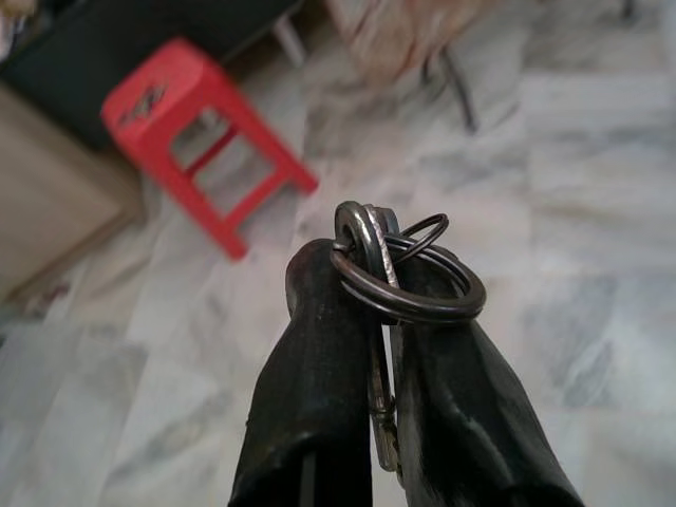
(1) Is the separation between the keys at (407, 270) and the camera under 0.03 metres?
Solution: nope
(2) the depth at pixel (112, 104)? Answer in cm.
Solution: 100.2
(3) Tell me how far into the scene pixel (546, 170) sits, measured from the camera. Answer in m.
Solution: 0.960
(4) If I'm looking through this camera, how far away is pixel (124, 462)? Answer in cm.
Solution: 104.0
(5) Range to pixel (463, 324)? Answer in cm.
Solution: 6.5
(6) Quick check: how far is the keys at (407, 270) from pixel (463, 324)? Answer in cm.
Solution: 1.7
